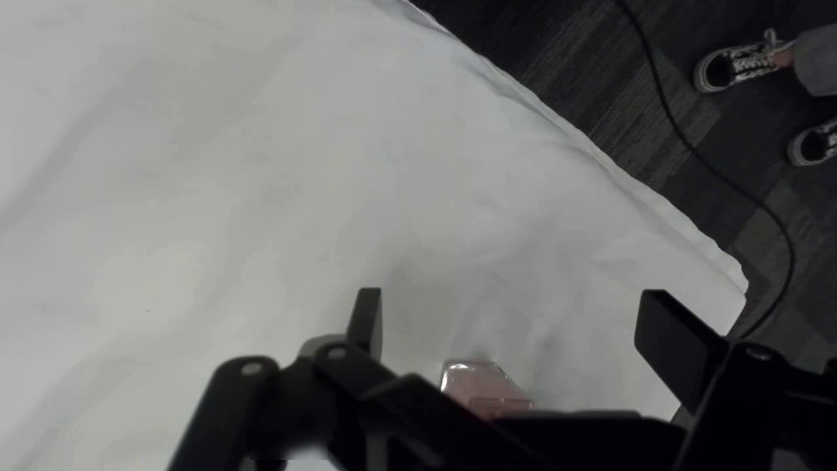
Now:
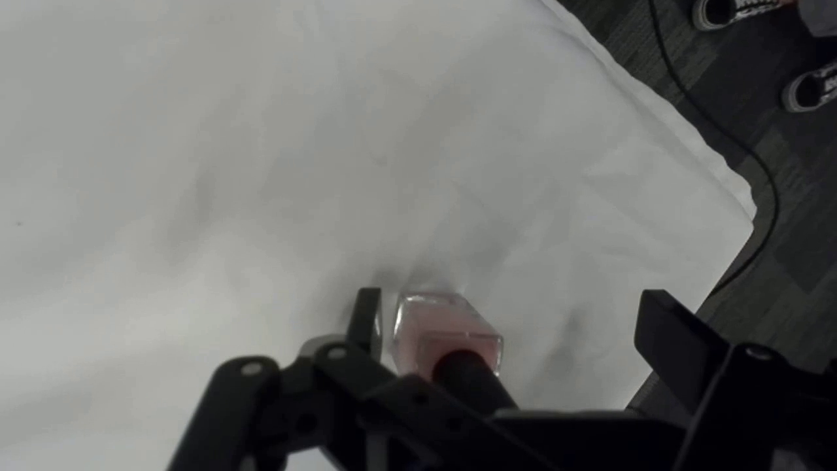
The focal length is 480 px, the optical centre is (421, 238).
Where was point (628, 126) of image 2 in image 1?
[629, 220]
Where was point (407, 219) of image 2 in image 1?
[449, 301]
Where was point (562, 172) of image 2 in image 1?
[576, 259]
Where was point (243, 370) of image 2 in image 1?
on the gripper
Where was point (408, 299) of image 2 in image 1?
[451, 367]
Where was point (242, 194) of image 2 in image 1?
[318, 284]
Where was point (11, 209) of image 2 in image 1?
[141, 300]
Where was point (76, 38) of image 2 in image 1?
[199, 170]
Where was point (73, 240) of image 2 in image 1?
[186, 324]
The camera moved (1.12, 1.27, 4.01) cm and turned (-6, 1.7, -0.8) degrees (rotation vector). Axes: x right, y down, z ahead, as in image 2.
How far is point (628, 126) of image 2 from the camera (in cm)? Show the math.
Match in image 1: (629, 220)
Lens distortion: small
With the camera's turn undone = (629, 220) rotated by (6, -1.7, 0.8) degrees = (615, 173)
Shift in y = 173 - 126 = 47 px
Pixels from centre = 173 - 238 = -65 px
Depth = (focal length × move down - pixels from centre × move ahead) / shift = (480 × 1.27 - (-65) × 4.01) / 47 = (609.6 - (-260.65)) / 47 = 870.25 / 47 = 18.5 cm
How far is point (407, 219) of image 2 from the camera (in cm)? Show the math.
Match in image 1: (449, 301)
Lens distortion: small
With the camera's turn undone = (449, 301) rotated by (6, -1.7, 0.8) degrees = (434, 251)
Shift in y = 251 - 219 = 32 px
Pixels from centre = 251 - 238 = 13 px
Depth = (focal length × move down - pixels from centre × move ahead) / shift = (480 × 1.27 - 13 × 4.01) / 32 = (609.6 - 52.13) / 32 = 557.47 / 32 = 17.4 cm
